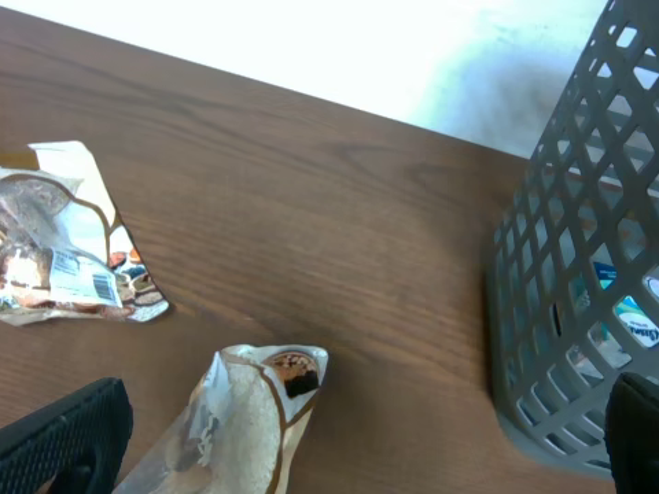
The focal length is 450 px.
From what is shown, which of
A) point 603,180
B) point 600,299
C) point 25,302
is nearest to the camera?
point 600,299

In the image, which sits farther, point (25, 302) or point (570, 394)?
point (25, 302)

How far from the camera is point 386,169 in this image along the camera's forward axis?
0.515 metres

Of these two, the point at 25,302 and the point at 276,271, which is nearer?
the point at 25,302

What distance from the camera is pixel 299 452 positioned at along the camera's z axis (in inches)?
11.49

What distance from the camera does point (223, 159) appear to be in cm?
46.7

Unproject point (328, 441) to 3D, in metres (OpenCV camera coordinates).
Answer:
(0.000, 0.131, 0.300)

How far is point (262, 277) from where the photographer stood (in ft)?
1.241

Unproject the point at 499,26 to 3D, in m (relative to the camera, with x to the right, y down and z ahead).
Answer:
(0.192, -0.249, 0.496)

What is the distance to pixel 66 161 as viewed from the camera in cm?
40.8

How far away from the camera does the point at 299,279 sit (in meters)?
0.385

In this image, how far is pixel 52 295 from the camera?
0.941 ft

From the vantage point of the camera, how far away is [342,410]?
0.316 m

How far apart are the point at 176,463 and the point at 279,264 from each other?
0.193 meters

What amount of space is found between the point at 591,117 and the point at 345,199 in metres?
0.250

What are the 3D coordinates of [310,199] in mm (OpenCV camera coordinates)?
(-18, -48, 455)

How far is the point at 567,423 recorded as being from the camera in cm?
25.5

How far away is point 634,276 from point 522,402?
135 millimetres

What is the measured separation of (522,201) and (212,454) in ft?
0.950

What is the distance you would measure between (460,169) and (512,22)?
17.1cm

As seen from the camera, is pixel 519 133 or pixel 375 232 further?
pixel 519 133

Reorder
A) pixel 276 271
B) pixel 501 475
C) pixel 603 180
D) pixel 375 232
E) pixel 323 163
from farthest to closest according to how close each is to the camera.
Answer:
pixel 323 163
pixel 375 232
pixel 276 271
pixel 501 475
pixel 603 180

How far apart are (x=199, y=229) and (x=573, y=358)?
0.305 meters
